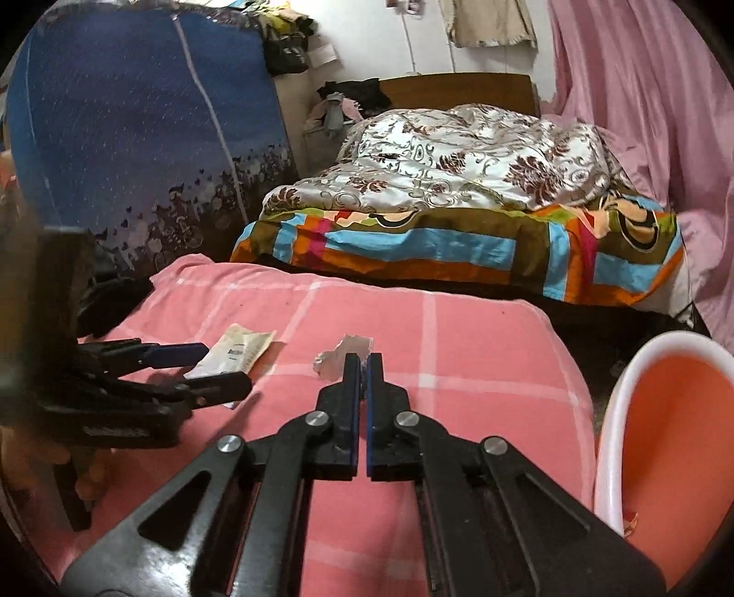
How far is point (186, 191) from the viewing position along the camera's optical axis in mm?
895

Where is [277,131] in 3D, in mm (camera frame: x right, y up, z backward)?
(-524, 1004, -1502)

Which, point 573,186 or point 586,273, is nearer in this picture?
point 586,273

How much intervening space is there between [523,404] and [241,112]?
5.220 ft

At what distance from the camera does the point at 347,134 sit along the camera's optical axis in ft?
5.828

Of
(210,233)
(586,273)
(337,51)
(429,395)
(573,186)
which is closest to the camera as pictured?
(429,395)

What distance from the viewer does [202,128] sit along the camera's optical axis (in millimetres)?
913

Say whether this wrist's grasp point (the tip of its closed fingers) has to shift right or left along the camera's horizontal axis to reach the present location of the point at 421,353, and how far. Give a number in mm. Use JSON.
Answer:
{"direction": "right", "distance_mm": 36}

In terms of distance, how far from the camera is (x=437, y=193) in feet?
2.126

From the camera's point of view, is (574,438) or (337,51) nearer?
(574,438)

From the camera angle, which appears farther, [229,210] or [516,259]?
[229,210]

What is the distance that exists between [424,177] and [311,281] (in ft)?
1.937

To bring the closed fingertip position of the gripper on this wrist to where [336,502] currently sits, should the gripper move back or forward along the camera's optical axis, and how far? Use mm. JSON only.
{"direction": "back", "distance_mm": 28}

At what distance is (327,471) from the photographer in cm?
6.5

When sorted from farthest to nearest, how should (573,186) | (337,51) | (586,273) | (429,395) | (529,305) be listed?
(337,51) > (573,186) > (586,273) > (529,305) > (429,395)

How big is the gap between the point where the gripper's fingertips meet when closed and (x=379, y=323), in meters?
0.074

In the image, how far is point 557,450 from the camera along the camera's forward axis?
0.107 metres

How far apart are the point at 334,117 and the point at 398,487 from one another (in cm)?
222.3

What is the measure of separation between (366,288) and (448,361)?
0.106 m

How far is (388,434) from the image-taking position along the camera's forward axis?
76 mm

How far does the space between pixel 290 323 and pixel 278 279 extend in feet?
0.285

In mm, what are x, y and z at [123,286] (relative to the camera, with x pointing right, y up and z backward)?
(-327, 7, -283)

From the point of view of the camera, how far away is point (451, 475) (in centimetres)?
5.4

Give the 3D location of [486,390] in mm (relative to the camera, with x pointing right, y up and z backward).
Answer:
(71, -56, -142)

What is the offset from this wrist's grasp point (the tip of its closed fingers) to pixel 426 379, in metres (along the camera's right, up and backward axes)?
(0.036, -0.014, -0.023)

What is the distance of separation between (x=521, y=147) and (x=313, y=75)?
2252 mm

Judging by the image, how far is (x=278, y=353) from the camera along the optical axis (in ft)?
0.627
